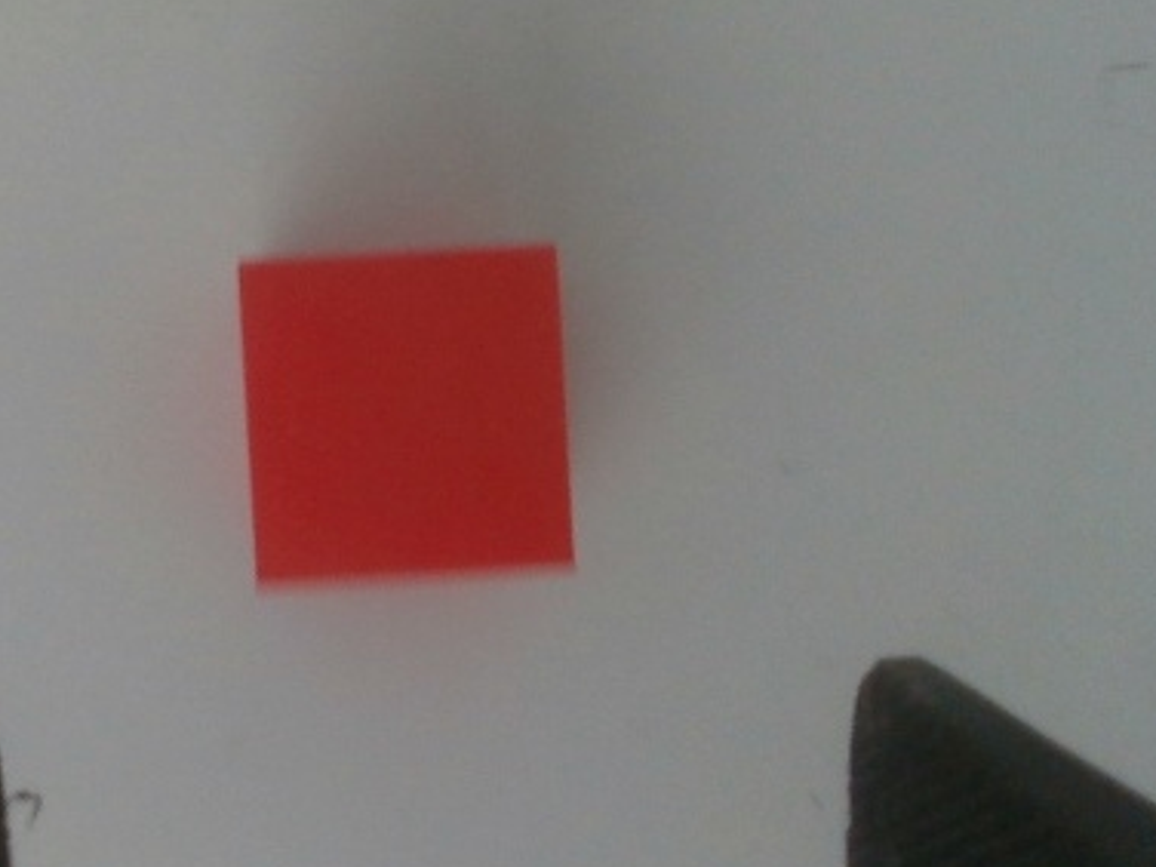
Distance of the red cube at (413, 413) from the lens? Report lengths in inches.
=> 8.1
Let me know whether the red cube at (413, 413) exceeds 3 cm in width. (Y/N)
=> Y
